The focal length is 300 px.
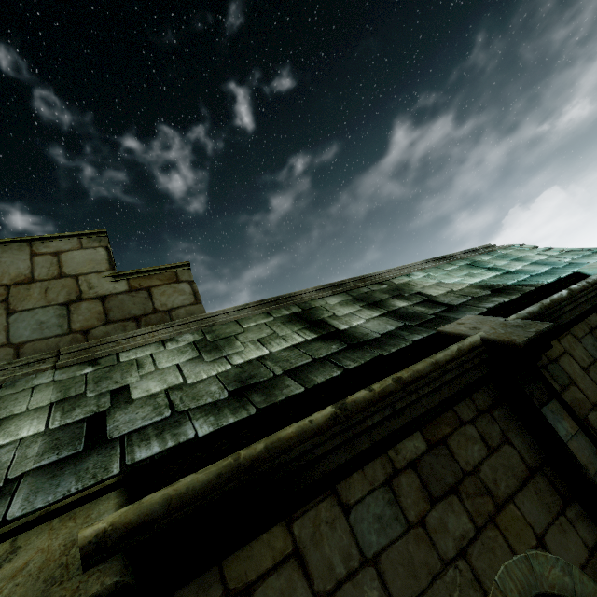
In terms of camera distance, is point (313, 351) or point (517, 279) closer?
point (313, 351)

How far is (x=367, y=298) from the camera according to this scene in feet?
14.4

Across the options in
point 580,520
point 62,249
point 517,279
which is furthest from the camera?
point 517,279

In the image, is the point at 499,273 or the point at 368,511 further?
the point at 499,273

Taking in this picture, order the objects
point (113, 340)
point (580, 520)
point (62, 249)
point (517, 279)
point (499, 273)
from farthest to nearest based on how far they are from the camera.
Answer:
point (499, 273) > point (517, 279) > point (62, 249) > point (113, 340) > point (580, 520)

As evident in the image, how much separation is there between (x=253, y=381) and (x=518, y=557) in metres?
2.26

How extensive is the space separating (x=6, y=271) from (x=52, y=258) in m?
0.46

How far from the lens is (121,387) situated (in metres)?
2.64

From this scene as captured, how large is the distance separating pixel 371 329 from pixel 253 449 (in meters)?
2.09

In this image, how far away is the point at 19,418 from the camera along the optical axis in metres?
2.32

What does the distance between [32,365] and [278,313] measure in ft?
8.59

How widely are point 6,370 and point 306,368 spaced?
293 centimetres

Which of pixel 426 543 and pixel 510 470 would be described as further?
pixel 510 470

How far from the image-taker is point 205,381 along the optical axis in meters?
2.64

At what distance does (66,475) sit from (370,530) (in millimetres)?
1889

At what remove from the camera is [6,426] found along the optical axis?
7.34 feet

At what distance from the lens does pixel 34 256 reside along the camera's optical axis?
377cm

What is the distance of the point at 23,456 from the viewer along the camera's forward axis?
1.96 metres

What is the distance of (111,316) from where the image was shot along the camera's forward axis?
12.0 ft

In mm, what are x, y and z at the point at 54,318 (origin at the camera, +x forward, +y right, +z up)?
(3445, -2815, -231)

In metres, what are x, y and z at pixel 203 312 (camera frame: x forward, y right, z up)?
(4.08, -1.29, -0.20)

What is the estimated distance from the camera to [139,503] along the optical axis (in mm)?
1450

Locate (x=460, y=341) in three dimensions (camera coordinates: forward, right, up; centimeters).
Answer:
(276, 150, -40)
